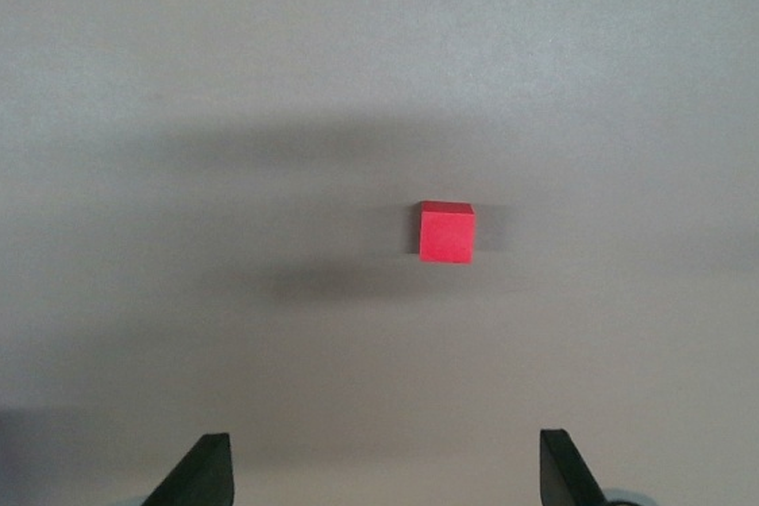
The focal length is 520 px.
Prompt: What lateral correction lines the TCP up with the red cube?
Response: 3.0 centimeters right

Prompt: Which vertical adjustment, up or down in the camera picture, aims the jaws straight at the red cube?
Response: Up

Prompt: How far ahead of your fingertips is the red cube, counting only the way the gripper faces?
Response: 19.3 centimeters

